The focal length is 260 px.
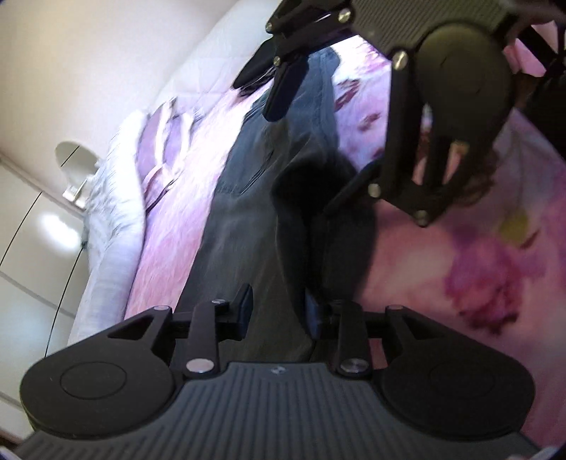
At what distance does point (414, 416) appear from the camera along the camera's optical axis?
0.122ft

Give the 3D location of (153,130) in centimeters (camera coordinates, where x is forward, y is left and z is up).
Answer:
(88.2, 48.9, 36.2)

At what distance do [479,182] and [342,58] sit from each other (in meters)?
0.328

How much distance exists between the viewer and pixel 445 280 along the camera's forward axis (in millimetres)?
116

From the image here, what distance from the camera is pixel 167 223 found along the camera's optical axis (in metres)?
0.640

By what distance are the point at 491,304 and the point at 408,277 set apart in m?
0.053

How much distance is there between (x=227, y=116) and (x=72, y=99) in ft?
3.566

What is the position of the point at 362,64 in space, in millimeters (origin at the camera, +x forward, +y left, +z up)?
(289, -111, 214)

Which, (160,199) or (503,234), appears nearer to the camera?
(503,234)

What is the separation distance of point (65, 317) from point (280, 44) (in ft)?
6.019

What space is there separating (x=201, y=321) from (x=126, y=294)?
0.653 metres

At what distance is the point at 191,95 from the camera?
98.1 cm

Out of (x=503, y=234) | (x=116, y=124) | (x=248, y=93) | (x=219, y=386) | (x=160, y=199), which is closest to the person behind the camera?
(x=219, y=386)

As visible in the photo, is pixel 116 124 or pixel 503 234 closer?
pixel 503 234

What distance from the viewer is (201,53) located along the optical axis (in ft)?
2.903

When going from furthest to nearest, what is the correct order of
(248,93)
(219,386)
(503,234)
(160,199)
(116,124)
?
(116,124) > (160,199) > (248,93) > (503,234) > (219,386)

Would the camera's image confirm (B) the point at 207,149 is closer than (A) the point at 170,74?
Yes

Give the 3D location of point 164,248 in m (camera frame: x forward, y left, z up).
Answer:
(0.560, 0.265, -0.057)

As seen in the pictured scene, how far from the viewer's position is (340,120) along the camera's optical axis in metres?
0.263

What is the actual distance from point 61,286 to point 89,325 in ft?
3.919

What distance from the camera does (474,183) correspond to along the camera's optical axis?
123 mm

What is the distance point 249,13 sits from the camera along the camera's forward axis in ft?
2.517

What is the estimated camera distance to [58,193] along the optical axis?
53.70 inches
